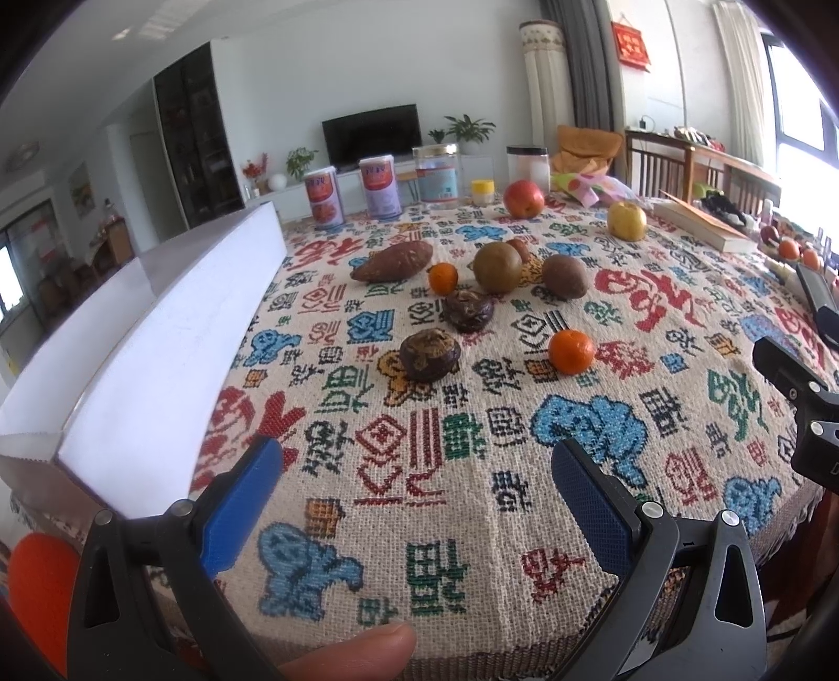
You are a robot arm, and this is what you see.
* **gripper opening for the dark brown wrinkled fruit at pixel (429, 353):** 4.0cm.
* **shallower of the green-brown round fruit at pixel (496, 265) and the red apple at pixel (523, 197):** The green-brown round fruit.
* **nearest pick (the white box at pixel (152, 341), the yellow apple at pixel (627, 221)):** The white box.
